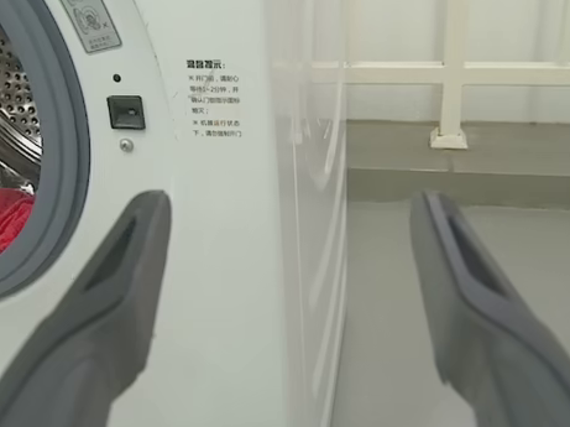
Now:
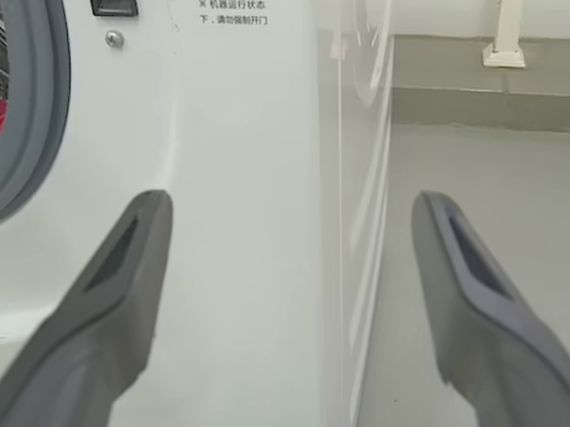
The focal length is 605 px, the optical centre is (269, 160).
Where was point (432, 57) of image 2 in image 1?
[383, 140]
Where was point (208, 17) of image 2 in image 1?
[199, 132]
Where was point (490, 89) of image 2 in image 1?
[436, 169]
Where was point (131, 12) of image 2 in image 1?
[140, 126]
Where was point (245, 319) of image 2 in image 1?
[225, 365]
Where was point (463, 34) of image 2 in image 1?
[410, 118]
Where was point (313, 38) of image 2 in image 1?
[274, 146]
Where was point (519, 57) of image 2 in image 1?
[462, 139]
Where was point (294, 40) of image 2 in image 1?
[261, 147]
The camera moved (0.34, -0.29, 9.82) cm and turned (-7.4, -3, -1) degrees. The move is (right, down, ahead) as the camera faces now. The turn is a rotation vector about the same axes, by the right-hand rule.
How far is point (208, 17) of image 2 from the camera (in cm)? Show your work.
Same point in image 1: (199, 132)
Lens distortion: small
Corrected for the turn = (199, 132) rotated by (7.4, 3, 1) degrees = (231, 52)
Shift in y = 52 - 17 = 35 px
Pixels from centre = 52 - 160 = -108 px
Depth = (focal length * move down - pixels from centre * move ahead) / shift = (605 * (-0.29) - (-108) * 9.82) / 35 = (-175.45 - (-1060.56)) / 35 = 885.11 / 35 = 25.3 cm
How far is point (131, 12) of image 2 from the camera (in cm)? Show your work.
Same point in image 1: (140, 126)
Lens distortion: small
Corrected for the turn = (140, 126) rotated by (7.4, 3, 1) degrees = (172, 45)
Shift in x = 172 - 131 = 41 px
Pixels from centre = 172 - 269 = -97 px
Depth = (focal length * move right - pixels from centre * move ahead) / shift = (605 * 0.34 - (-97) * 9.82) / 41 = (205.7 - (-952.54)) / 41 = 1158.24 / 41 = 28.2 cm
